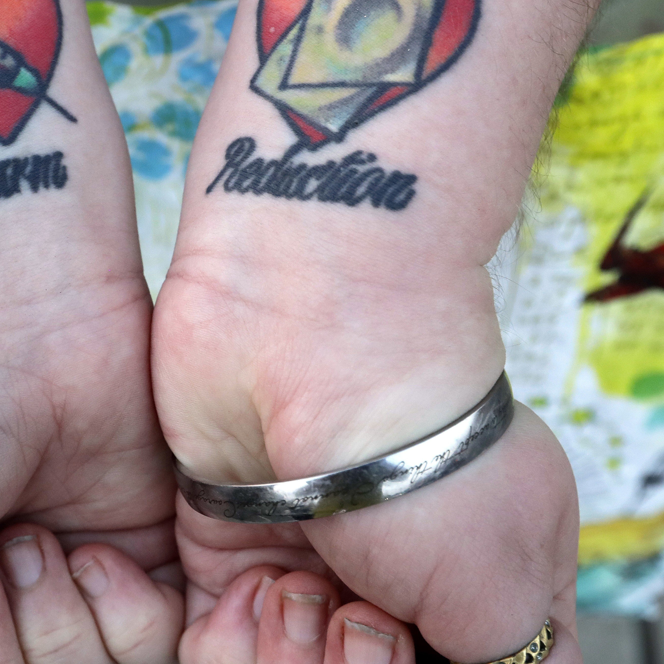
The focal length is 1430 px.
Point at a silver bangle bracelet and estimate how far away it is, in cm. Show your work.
Location: (358, 476)
Edges: (200, 513), (507, 427)
Apparent size = √((507 - 200)² + (513 - 427)²) = 319 px
Physical size ≈ 5.9 cm
Depth = focal length · physical size / apparent size = 1430 · 5.9 / 319 = 26.4 cm
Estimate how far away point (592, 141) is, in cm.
34.3
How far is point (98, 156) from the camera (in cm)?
30.0
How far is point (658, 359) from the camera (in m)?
0.387
